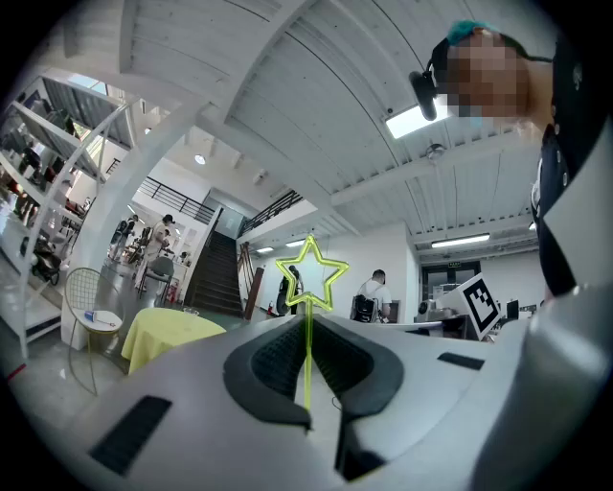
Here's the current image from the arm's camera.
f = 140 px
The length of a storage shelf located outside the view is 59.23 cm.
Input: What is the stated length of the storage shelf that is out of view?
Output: The stated length of the storage shelf is 59.23 cm.
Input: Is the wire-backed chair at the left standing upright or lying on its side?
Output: The wire-backed chair is standing upright.
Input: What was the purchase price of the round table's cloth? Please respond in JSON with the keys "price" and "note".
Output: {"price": null, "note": "The price cannot be determined from the photo."}
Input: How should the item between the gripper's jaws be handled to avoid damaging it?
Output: It should be held gently by its thin stem, without squeezing or bending the outline at its top.
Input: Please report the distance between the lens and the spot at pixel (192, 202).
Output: The spot at pixel (192, 202) sits 543 cm from the camera.
